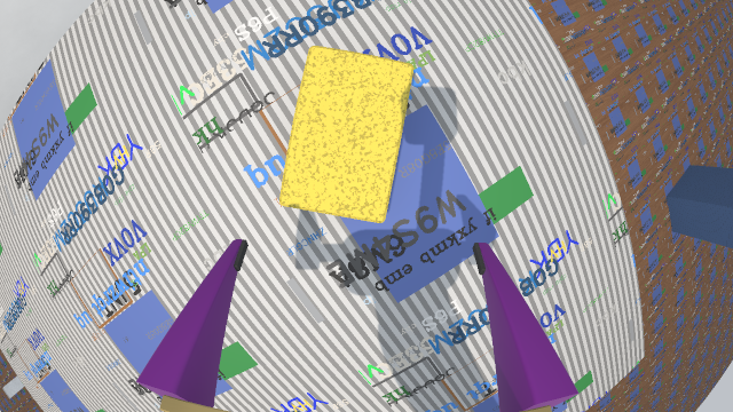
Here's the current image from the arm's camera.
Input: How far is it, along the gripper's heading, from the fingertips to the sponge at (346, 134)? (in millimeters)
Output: I'd say 92 millimeters.
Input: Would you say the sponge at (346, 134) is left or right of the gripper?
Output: Easy: left.
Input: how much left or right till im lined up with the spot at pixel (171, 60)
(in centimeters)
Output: Roughly 16.5 centimeters left.
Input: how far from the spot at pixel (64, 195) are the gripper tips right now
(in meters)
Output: It measures 0.320 meters.
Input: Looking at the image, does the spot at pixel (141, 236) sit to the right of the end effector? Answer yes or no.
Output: No.
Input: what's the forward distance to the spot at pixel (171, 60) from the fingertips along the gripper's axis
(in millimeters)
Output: Roughly 147 millimeters ahead of the tips.
